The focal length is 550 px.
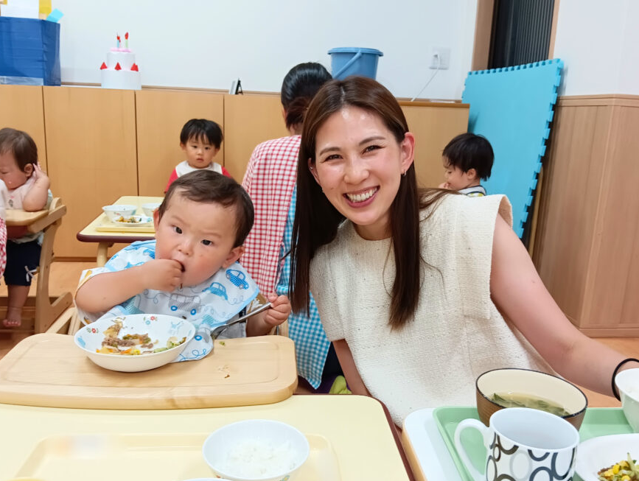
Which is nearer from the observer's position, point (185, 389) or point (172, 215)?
point (185, 389)

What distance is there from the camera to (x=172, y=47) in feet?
15.8

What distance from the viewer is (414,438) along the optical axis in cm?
81

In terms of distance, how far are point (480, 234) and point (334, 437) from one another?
21.7 inches

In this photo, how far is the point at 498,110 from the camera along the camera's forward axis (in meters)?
4.25

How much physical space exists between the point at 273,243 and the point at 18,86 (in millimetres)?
2954

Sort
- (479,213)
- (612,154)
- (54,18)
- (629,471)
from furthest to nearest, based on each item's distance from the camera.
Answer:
(54,18) → (612,154) → (479,213) → (629,471)

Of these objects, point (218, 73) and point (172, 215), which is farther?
point (218, 73)

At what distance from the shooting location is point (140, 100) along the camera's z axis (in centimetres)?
433

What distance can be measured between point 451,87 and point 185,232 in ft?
14.4

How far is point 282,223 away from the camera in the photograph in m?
2.41

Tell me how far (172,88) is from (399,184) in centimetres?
412

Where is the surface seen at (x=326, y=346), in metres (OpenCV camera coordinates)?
(0.02, 0.36, 1.88)

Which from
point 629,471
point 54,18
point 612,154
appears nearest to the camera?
point 629,471

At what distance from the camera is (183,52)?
15.9ft

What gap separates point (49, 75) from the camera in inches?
170

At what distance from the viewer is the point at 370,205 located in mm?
1176

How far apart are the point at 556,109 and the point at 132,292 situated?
3187 millimetres

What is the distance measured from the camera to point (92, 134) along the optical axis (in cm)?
435

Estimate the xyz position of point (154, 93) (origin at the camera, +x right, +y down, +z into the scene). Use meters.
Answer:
(-1.29, -1.15, 4.34)

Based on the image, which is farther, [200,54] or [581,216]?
[200,54]

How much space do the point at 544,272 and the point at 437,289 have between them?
2.81 m

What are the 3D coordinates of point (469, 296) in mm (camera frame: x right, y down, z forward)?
(320, 120, 1182)
